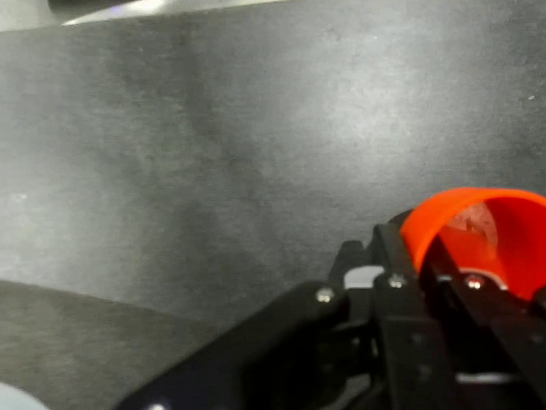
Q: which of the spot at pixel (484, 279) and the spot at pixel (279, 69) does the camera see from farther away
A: Looks like the spot at pixel (279, 69).
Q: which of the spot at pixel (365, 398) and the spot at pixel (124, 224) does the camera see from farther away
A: Looks like the spot at pixel (124, 224).
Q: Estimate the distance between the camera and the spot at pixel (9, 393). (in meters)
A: Depth: 0.167 metres.
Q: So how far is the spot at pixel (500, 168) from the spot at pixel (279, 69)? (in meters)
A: Close to 0.095 metres.
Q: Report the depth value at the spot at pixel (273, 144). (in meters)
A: Depth: 0.190 metres.
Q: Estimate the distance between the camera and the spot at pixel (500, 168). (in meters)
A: Somewhere near 0.190 metres.
